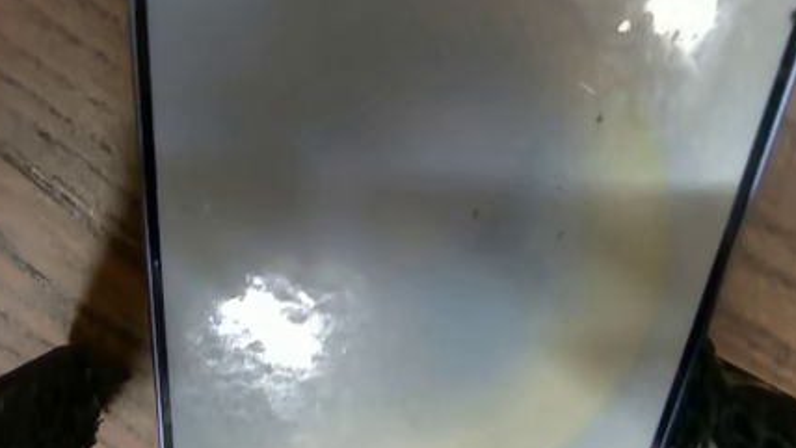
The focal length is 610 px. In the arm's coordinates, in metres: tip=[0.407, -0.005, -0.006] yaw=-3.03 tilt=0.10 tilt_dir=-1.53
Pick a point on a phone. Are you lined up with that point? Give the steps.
Phone: at (475, 25)
Where the gripper would land: (386, 381)
Offset right in the picture ≈ 0.010 m
Offset up in the picture ≈ 0.055 m
Picture right, in the arm's axes = (cos(yaw), sin(yaw)) = (cos(-3.03), sin(-3.03)) = (-0.994, -0.111)
Picture up, in the arm's axes = (-sin(yaw), cos(yaw)) = (0.111, -0.994)
Move = offset right × picture right + offset up × picture up = 0.010 × (-0.994, -0.111) + 0.055 × (0.111, -0.994) = (-0.004, -0.056) m
Target = tip + move = (0.407, -0.005) + (-0.004, -0.056) = (0.403, -0.061) m
Distance to move = √((-0.004)² + (-0.056)²) = 0.056 m
Lined up (within 0.02 m)? 0.056 ≥ 0.02, so no
